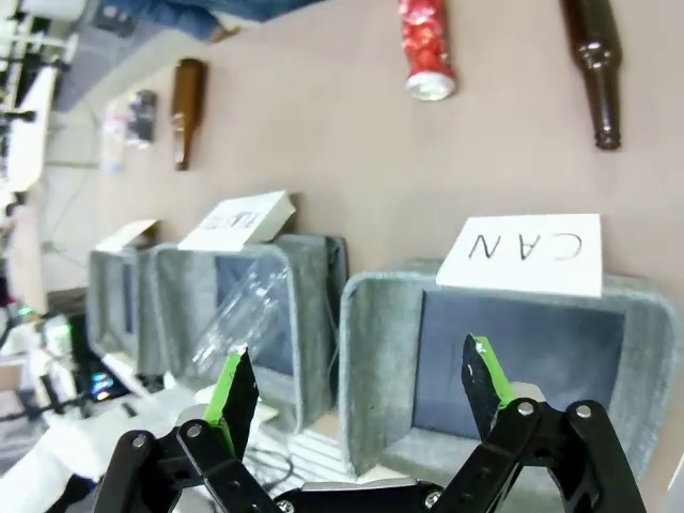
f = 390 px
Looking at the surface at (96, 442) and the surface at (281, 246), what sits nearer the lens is the surface at (281, 246).
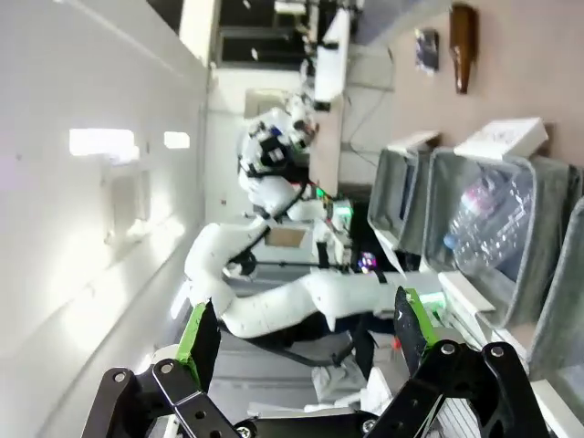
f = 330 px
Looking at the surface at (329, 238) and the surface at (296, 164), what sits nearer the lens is the surface at (296, 164).
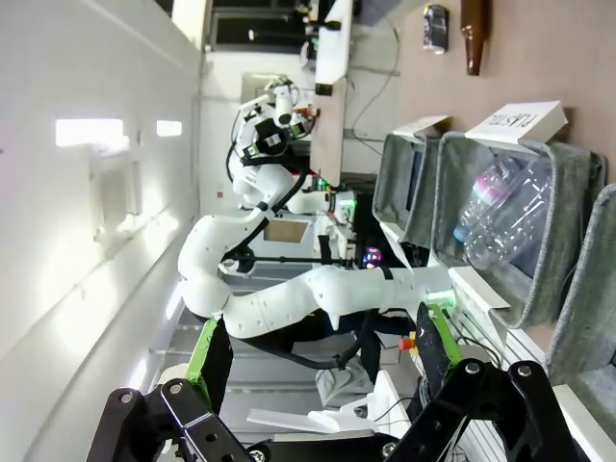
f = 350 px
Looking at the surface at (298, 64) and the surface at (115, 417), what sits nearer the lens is the surface at (115, 417).
